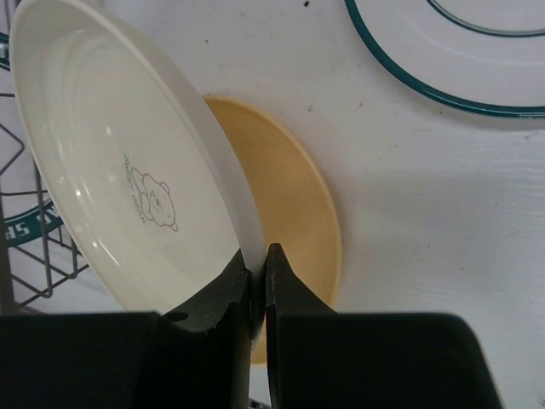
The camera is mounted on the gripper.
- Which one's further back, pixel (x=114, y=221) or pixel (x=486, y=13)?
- Pixel (x=114, y=221).
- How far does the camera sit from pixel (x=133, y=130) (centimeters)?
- 16.5 centimeters.
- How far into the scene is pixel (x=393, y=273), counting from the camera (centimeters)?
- 20.6 centimeters.
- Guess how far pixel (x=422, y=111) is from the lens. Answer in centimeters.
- 18.0 centimeters.
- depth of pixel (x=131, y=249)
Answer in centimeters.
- 21.1 centimeters.
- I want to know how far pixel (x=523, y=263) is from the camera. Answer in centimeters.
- 17.0 centimeters.
